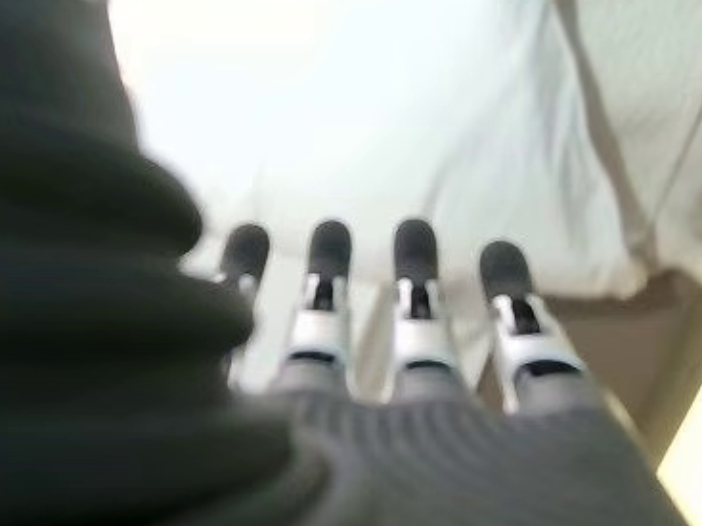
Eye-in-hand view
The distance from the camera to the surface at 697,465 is twenty-five inches.
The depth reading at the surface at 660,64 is nineteen inches.
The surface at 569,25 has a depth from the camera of nineteen inches.
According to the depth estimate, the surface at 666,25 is nineteen inches from the camera.
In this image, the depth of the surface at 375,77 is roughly twenty-two inches.
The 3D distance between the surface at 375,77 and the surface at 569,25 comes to seven inches.
